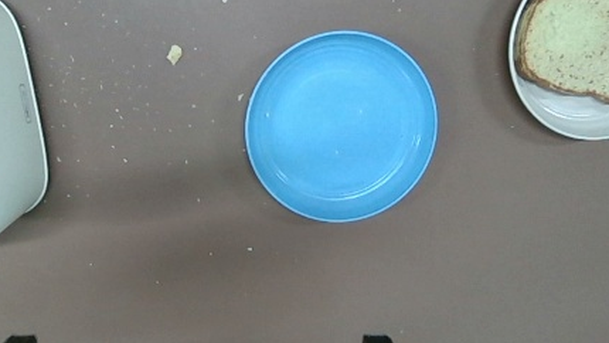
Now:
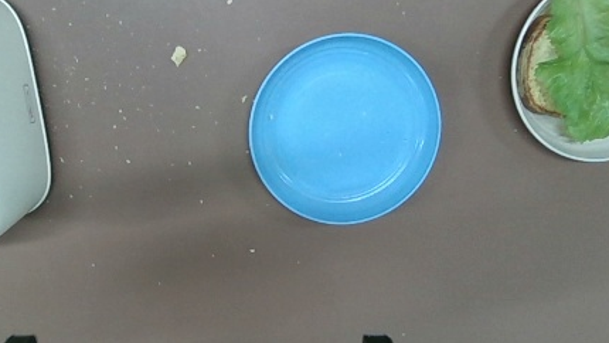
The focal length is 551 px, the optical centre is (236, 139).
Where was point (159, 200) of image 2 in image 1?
[156, 199]
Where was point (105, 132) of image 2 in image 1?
[102, 131]
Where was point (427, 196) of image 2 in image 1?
[424, 193]
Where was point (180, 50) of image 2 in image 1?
[176, 49]
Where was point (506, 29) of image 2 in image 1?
[502, 25]
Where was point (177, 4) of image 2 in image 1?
[173, 3]
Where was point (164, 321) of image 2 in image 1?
[163, 319]
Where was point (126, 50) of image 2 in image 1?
[122, 49]
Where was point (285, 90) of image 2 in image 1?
[281, 88]
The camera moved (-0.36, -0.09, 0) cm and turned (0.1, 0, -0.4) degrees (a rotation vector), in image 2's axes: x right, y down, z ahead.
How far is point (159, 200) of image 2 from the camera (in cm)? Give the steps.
Same point in image 1: (156, 199)
Lens distortion: small
Without the rotation = (156, 199) rotated by (-0.1, 0, 0.4) degrees = (156, 199)
Parallax in x = 156 - 159 = -3 px, too small to triangulate
Depth: about 59.3 cm
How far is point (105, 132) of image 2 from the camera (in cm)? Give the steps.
Same point in image 1: (102, 131)
Lens distortion: small
Without the rotation = (102, 131) rotated by (-0.1, 0, 0.4) degrees = (102, 131)
Parallax in x = 102 - 105 = -3 px, too small to triangulate
Depth: about 57.7 cm
